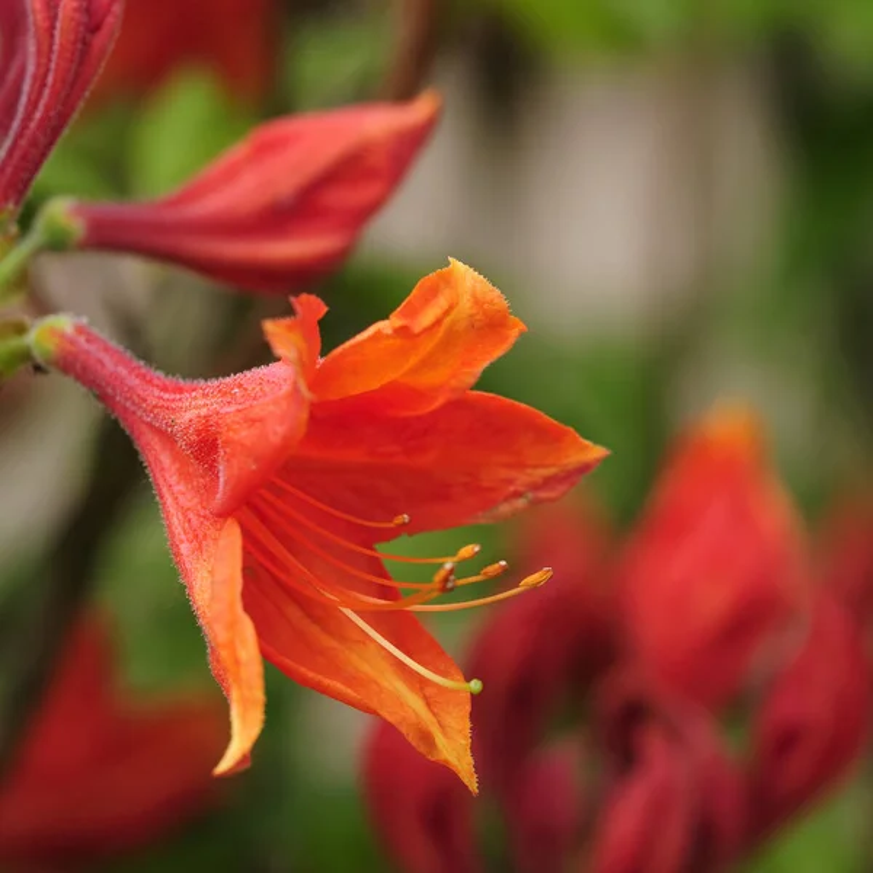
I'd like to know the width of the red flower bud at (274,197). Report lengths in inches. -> About 0.6 inches
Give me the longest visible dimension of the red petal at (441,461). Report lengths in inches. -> About 1.1 inches
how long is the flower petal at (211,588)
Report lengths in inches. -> About 1.1 inches
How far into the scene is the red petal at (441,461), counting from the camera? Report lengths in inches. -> About 7.8 inches
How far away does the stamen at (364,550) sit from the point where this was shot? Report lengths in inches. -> About 7.9 inches
